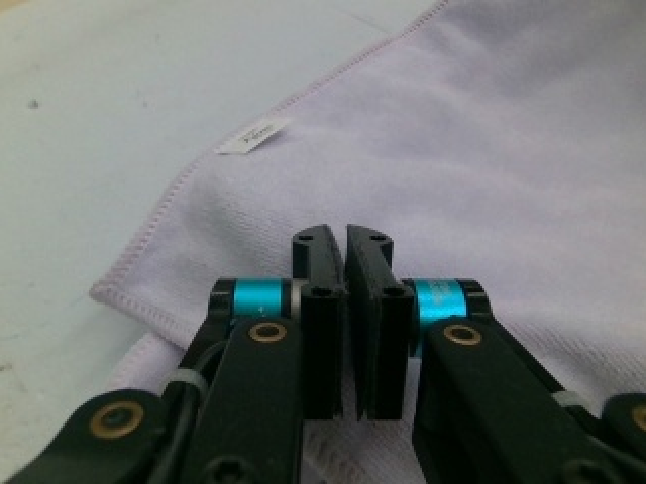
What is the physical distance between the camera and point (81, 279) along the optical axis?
0.556ft

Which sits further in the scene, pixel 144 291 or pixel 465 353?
pixel 144 291

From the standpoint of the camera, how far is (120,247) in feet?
0.587

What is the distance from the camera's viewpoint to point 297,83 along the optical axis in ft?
0.810

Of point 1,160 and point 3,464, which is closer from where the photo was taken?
point 3,464

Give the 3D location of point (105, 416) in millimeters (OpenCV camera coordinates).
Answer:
(-29, 23, 56)

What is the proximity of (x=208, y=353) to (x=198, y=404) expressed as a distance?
0.038ft

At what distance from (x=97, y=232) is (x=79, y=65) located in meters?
0.121

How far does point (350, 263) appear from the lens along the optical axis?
0.356 ft

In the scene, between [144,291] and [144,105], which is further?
[144,105]

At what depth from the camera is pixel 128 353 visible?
14.3 cm

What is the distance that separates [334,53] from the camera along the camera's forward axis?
0.266m

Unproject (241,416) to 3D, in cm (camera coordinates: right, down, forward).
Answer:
(-1.0, 2.2, 5.5)

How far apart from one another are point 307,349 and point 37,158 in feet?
0.621

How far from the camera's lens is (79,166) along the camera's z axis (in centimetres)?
20.1

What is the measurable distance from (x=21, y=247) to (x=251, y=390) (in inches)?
6.48

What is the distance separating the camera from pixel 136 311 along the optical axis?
5.30 inches
